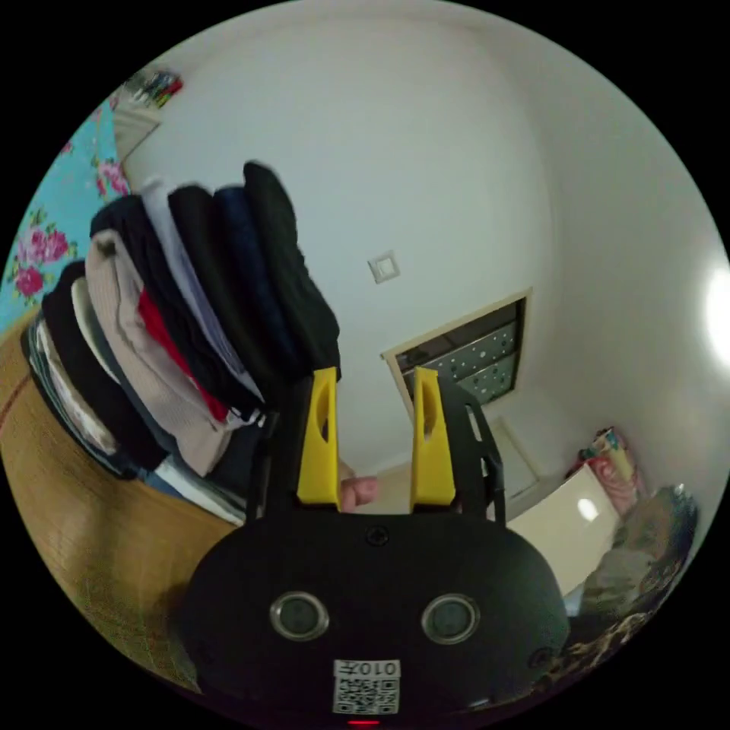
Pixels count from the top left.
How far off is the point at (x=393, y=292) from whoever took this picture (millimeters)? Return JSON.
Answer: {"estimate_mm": 1464}
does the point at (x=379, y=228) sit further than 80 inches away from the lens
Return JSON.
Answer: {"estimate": false}
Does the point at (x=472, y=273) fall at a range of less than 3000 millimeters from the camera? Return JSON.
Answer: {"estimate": true}
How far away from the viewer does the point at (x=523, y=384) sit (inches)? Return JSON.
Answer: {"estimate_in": 103.1}
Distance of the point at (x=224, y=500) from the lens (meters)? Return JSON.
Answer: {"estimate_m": 0.263}
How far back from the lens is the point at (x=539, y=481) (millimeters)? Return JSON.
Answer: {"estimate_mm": 1992}
